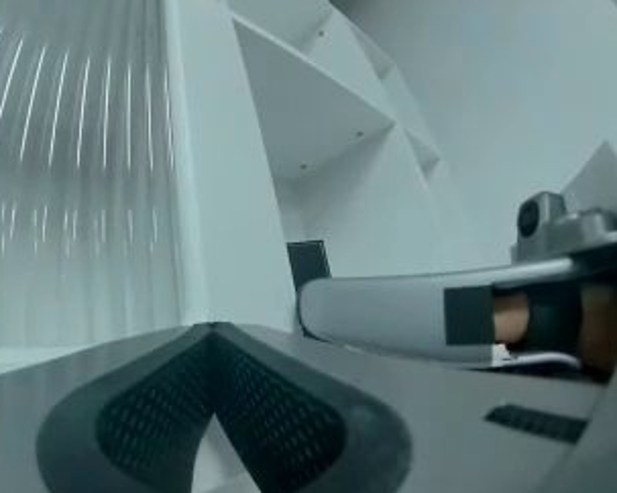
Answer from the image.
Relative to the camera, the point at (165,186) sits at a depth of 0.13m.
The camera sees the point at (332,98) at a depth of 0.40m.
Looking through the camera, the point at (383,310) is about 0.11m away.
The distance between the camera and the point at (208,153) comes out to 0.14m.
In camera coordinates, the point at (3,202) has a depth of 0.08m.
